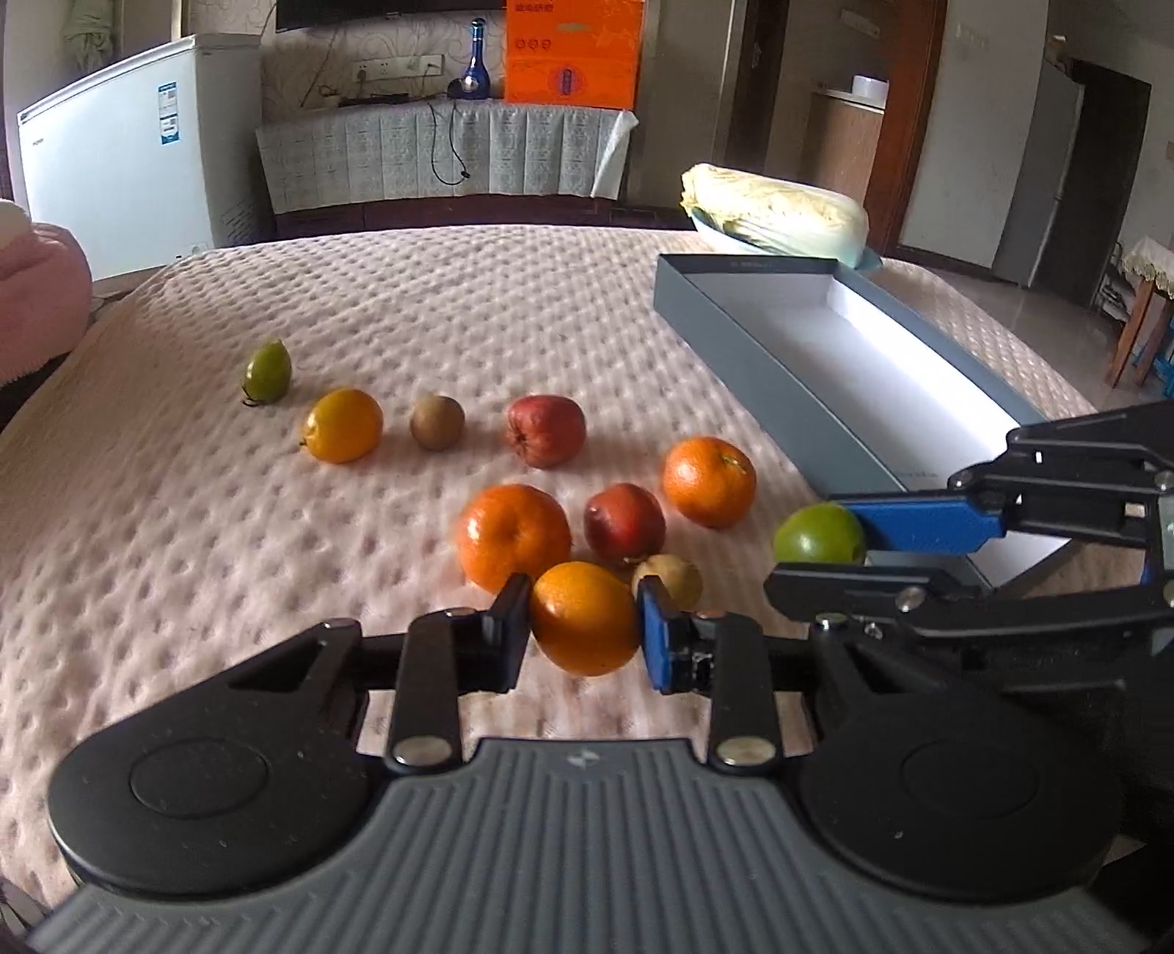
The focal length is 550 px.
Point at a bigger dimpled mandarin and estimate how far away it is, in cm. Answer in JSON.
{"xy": [513, 536], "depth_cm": 17.7}
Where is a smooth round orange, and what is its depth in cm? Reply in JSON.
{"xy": [585, 616], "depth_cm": 13.5}
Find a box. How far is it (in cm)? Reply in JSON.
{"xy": [764, 367], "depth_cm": 26.8}
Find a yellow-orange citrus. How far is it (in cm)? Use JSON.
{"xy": [344, 424], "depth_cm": 22.9}
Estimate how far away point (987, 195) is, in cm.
211.5
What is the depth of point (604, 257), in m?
0.466
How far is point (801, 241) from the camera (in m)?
0.463
